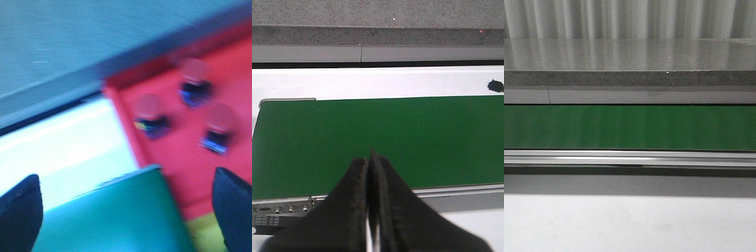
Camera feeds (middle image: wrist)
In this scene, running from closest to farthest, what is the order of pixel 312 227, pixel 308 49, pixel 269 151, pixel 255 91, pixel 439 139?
pixel 312 227
pixel 269 151
pixel 439 139
pixel 255 91
pixel 308 49

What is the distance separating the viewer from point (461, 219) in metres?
0.356

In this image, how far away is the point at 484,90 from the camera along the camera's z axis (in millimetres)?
539

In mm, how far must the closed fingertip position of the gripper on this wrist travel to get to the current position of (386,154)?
213

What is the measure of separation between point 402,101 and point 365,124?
75 millimetres

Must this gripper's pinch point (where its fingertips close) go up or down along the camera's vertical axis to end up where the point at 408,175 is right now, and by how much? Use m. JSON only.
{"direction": "down", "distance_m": 0.030}

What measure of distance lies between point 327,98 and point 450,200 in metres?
0.274

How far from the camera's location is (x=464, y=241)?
5.5 centimetres

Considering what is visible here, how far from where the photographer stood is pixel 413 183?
12.02 inches

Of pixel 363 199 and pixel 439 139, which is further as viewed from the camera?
pixel 439 139

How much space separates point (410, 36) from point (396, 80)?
90 mm

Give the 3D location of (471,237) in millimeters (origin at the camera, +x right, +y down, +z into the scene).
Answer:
(20, 24, 57)

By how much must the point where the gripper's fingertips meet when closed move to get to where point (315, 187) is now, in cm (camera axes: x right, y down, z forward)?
(-6.5, 4.0, 17.2)

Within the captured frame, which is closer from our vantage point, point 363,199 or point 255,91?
point 363,199

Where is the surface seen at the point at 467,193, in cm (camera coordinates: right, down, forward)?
(10.6, 8.0, 31.8)

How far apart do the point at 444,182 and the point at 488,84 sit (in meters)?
0.322

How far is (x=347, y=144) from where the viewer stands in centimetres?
33.3

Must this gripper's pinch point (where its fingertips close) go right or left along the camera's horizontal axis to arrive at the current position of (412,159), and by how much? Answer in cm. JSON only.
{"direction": "right", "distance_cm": 4.8}

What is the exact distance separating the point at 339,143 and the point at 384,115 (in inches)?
3.19

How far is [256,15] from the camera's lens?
46.9cm

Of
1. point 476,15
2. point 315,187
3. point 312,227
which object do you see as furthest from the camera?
point 476,15

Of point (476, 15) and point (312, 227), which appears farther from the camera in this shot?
point (476, 15)

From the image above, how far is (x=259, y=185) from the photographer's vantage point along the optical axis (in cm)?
28.5

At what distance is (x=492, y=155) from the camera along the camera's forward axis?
1.129 feet

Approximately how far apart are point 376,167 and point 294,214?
0.718 ft

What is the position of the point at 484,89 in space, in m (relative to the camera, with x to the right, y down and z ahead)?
(0.220, -0.077, 0.543)

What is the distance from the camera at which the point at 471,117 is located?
15.26 inches
